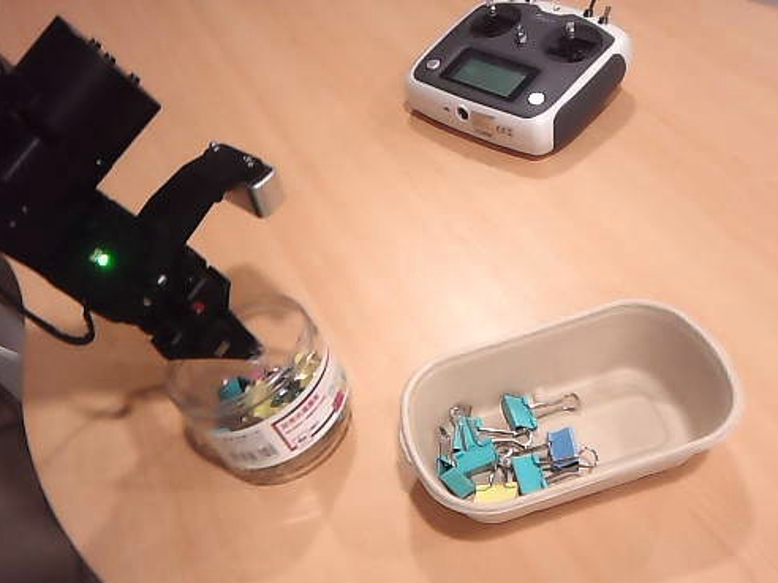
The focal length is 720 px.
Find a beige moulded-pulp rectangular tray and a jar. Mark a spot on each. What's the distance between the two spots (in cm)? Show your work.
Beige moulded-pulp rectangular tray: at (652, 378), depth ≈ 46.5 cm
Jar: at (268, 414), depth ≈ 41.6 cm
Gap across the image ≈ 24.0 cm
Depth gap = 46.5 − 41.6 = 4.9 cm
Total distance = √(gap across the image² + depth gap²) = √(24.0² + 4.9²) = 24.5 cm
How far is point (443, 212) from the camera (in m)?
0.610
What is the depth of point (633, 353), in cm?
46.7
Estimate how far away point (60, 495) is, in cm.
48.9
